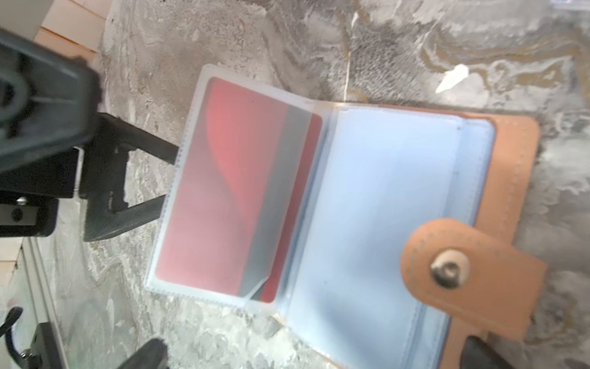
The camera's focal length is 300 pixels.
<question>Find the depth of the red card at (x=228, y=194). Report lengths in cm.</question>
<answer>13.0 cm</answer>
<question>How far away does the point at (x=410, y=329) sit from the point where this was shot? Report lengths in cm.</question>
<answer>10.3 cm</answer>
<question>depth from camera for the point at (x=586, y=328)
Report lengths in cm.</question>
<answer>8.0 cm</answer>
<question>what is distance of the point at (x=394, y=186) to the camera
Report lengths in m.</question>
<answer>0.114 m</answer>
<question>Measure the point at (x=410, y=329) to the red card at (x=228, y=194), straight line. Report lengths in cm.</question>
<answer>8.5 cm</answer>
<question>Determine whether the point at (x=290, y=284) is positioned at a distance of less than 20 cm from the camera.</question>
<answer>yes</answer>
